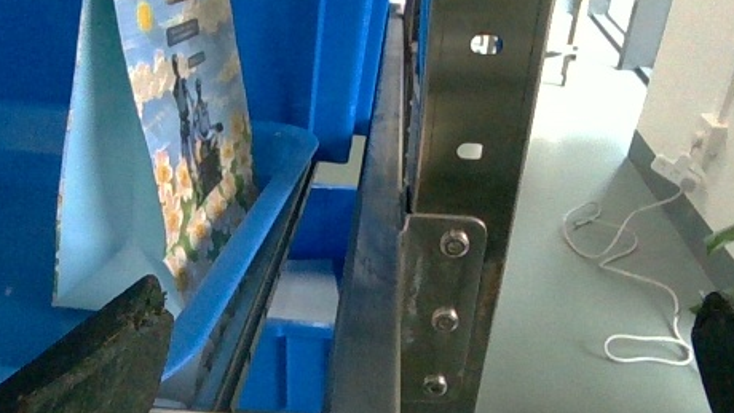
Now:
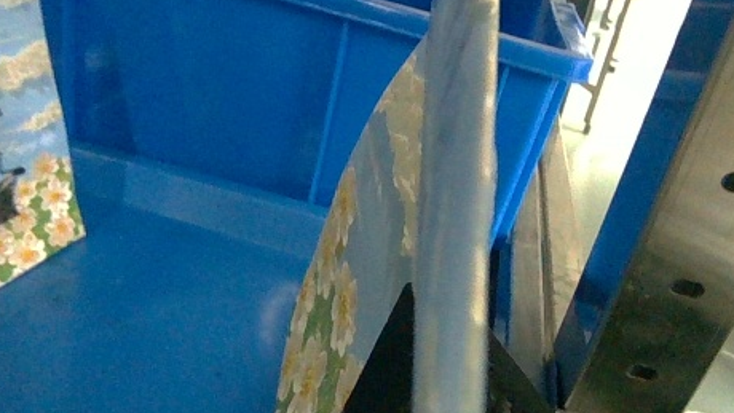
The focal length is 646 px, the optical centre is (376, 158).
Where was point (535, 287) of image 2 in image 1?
[395, 147]
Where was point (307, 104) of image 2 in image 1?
hidden
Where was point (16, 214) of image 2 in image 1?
out of view
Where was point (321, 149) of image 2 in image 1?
hidden
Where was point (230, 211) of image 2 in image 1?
hidden
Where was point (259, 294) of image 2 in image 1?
hidden
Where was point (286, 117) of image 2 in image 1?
hidden
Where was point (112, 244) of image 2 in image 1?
out of view
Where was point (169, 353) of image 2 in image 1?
[14, 249]
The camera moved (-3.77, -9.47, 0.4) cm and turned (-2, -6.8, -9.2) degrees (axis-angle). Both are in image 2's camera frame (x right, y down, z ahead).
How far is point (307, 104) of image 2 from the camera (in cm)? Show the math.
In image 1: hidden, so can't triangulate
Depth ≈ 41.5 cm
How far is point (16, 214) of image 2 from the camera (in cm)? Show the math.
In image 1: out of view, so can't triangulate
Depth ≈ 36.0 cm
